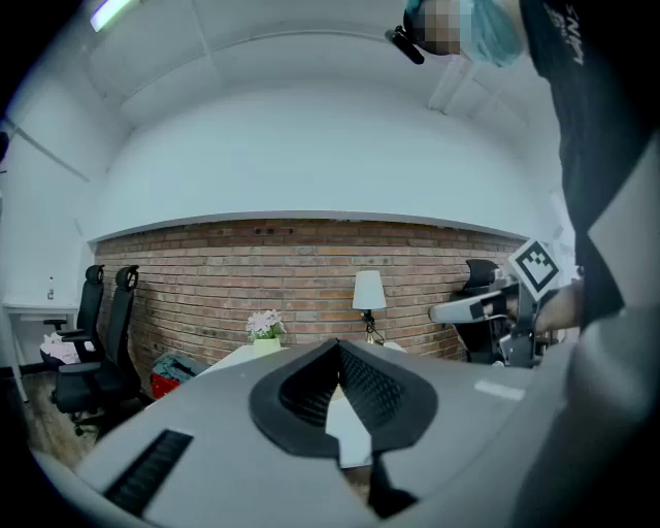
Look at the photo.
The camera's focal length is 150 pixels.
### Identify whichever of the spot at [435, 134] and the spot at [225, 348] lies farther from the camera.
the spot at [435, 134]

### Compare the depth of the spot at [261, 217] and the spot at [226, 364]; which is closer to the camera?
the spot at [226, 364]

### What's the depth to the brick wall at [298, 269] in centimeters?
82.4 centimeters

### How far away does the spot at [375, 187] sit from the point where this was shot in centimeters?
78.8 centimeters

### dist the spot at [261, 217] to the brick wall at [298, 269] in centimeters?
35.2 centimeters

